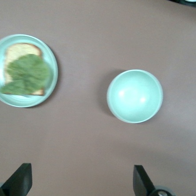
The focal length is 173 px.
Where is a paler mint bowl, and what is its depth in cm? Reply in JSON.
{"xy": [134, 95], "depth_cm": 48.2}
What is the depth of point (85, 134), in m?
0.505
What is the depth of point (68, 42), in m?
0.486
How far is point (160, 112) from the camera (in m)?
0.490
